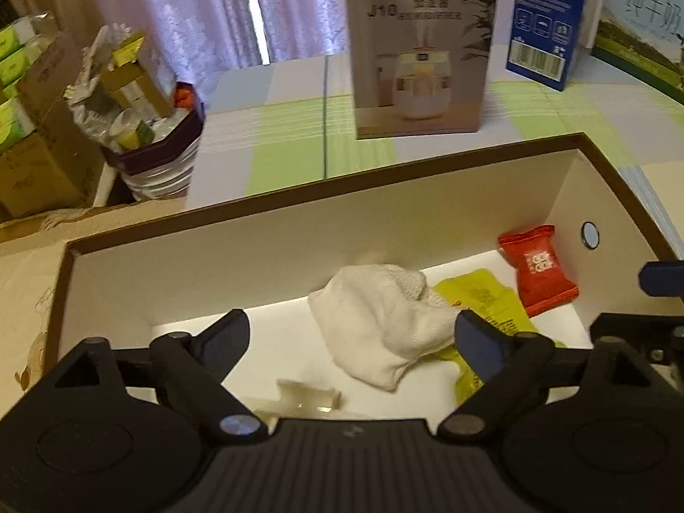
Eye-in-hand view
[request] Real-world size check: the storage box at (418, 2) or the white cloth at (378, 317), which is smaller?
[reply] white cloth
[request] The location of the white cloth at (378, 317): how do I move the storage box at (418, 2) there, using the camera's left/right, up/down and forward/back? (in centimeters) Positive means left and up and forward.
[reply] 3.8, -22.8, -5.7
